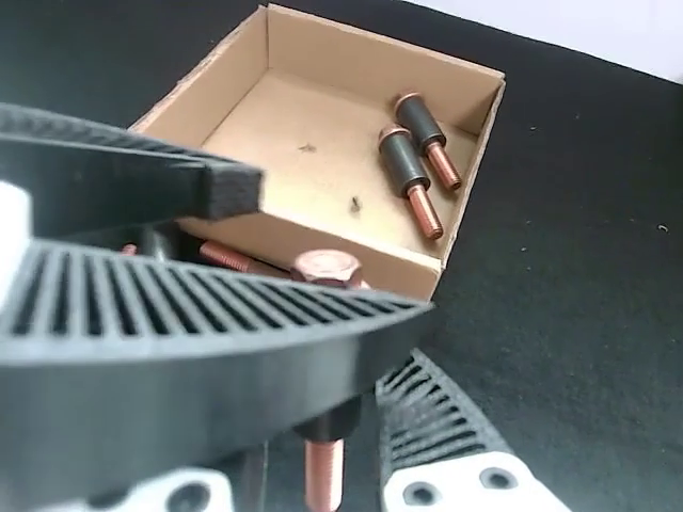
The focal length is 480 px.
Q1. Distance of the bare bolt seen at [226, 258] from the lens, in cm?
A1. around 23.9 cm

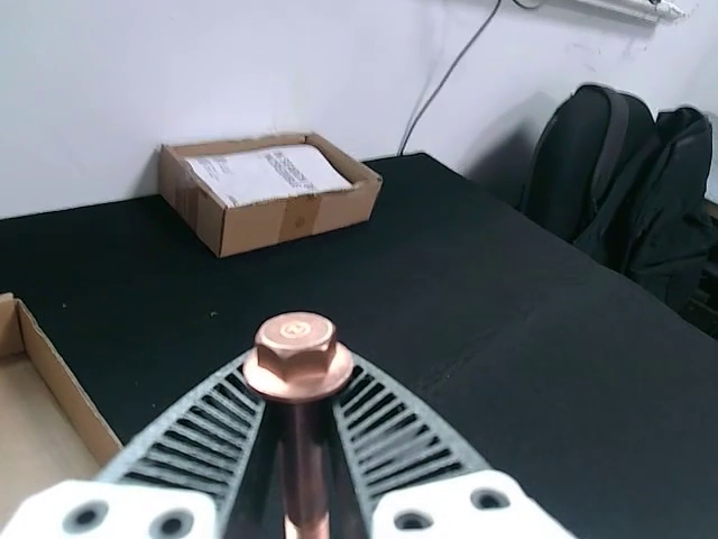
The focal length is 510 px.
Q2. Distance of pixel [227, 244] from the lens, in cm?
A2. around 47.1 cm

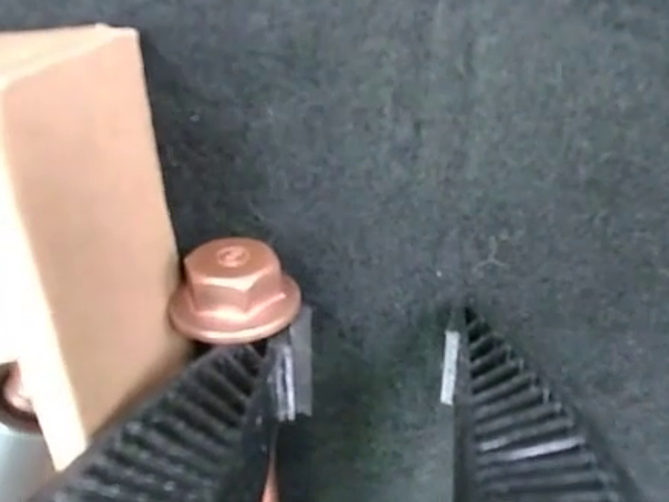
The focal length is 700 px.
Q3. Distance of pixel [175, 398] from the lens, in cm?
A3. around 10.4 cm

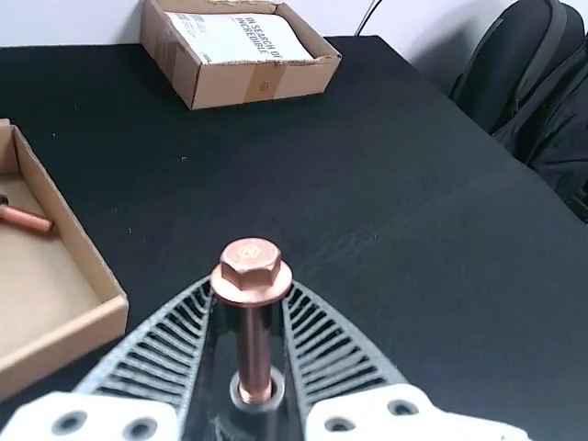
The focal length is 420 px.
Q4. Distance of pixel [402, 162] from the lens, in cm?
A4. around 50.4 cm

